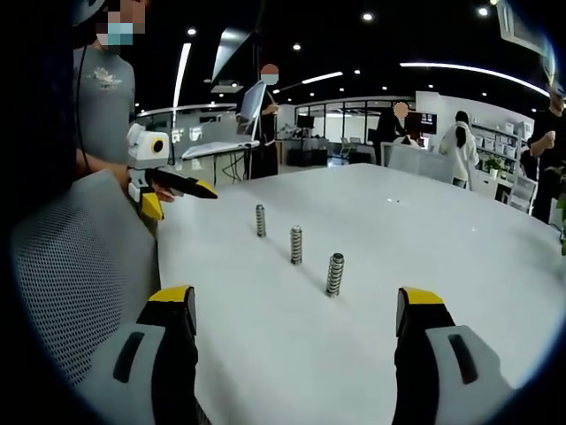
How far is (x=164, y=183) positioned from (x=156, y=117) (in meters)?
5.32

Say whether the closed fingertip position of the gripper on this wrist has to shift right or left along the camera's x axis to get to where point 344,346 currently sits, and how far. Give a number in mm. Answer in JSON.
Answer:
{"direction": "right", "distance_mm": 46}

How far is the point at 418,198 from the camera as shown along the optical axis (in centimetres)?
53.3

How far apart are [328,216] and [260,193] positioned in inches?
9.82

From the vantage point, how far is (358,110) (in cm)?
444.1

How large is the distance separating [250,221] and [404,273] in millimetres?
306

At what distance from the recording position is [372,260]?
257 millimetres

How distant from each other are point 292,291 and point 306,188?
17.94 inches

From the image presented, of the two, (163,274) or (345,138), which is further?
(345,138)

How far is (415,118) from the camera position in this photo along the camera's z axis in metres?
2.83

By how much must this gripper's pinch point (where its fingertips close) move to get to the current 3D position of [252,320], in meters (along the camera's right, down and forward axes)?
(-0.044, 0.055, 0.042)

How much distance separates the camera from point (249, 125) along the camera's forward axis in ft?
2.03

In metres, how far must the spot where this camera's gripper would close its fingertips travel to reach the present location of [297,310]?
0.07

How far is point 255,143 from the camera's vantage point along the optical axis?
0.58 m

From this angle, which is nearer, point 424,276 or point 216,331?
point 216,331

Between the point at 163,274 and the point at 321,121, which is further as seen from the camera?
the point at 321,121

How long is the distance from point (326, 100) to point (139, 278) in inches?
223.55

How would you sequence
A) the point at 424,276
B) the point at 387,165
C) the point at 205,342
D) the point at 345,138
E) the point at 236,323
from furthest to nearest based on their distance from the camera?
the point at 345,138
the point at 387,165
the point at 424,276
the point at 236,323
the point at 205,342

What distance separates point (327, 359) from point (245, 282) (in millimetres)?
140

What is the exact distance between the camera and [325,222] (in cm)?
38.2

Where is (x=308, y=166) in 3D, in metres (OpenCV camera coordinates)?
(0.461, -1.142, 4.872)

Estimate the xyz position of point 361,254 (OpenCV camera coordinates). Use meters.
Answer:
(0.111, 0.071, 0.274)

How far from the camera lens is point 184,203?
0.51 m

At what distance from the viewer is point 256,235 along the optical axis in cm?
33.4

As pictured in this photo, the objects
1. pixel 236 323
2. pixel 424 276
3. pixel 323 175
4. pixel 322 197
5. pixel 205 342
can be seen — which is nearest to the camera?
pixel 205 342

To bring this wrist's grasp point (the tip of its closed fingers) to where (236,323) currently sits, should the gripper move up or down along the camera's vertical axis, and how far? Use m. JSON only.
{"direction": "down", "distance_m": 0.057}

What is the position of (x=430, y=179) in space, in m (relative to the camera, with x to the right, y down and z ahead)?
(0.822, -0.175, 0.871)
